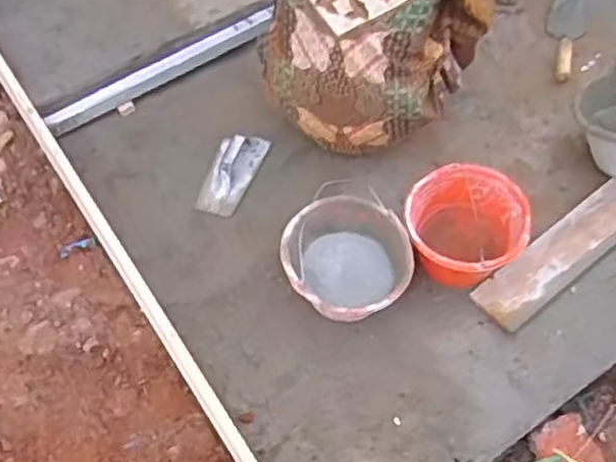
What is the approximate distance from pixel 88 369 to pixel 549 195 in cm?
108.2

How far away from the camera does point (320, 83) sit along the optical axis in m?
1.43

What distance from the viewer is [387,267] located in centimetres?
140.1

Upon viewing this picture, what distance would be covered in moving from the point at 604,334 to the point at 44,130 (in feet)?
4.23

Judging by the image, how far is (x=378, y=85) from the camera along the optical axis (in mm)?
1394

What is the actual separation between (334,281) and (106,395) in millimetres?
520

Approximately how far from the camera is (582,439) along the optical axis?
1.35 m

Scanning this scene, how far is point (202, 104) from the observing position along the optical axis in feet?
5.84

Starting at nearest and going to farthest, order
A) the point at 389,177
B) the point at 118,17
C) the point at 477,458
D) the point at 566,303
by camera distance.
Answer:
the point at 477,458 < the point at 566,303 < the point at 389,177 < the point at 118,17

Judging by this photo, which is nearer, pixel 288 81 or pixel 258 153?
pixel 288 81

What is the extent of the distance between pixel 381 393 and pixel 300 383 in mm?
160

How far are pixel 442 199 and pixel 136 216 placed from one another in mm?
669

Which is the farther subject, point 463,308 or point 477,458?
point 463,308

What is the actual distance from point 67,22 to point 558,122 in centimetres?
123.3

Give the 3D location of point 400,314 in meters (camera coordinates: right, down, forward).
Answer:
(0.194, 0.175, 1.470)

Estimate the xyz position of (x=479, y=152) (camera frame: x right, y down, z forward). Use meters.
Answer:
(0.413, -0.188, 1.685)

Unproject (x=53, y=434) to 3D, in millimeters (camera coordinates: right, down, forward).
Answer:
(-498, 402, 1416)

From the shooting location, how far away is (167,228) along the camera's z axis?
157.1 centimetres

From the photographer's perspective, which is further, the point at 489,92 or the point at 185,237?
the point at 489,92

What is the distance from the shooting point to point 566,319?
1416 mm

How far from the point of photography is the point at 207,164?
1669mm

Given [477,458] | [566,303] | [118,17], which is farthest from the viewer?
[118,17]

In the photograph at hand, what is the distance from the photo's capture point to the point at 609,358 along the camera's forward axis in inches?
53.89
